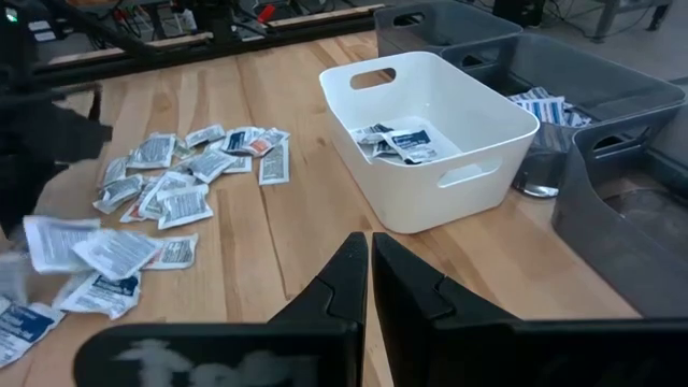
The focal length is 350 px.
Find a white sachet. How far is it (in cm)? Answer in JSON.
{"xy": [54, 234], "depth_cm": 28.1}
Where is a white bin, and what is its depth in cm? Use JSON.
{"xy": [421, 195], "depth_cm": 26.8}
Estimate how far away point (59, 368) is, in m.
0.236
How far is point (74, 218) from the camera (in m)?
0.347
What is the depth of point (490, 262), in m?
0.276
